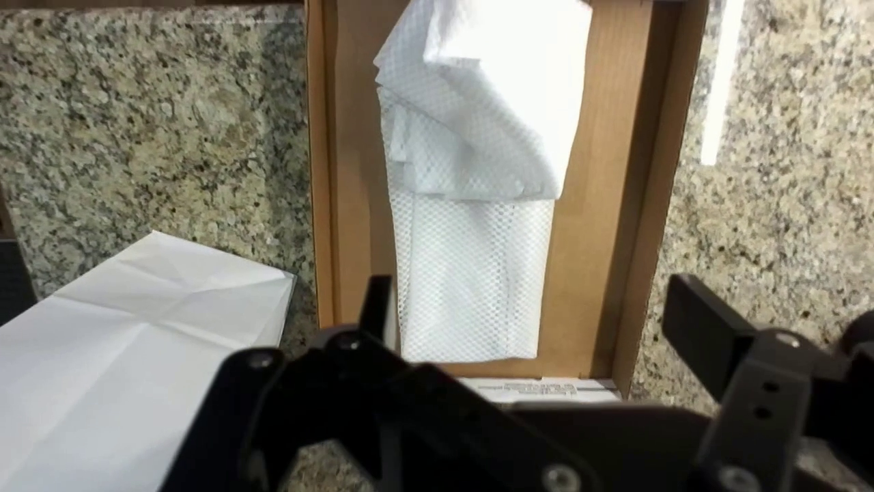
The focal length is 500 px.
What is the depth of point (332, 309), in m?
0.518
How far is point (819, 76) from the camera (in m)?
0.466
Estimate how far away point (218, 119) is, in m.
0.464
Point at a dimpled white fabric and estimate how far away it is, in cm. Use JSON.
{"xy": [481, 60], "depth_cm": 36.5}
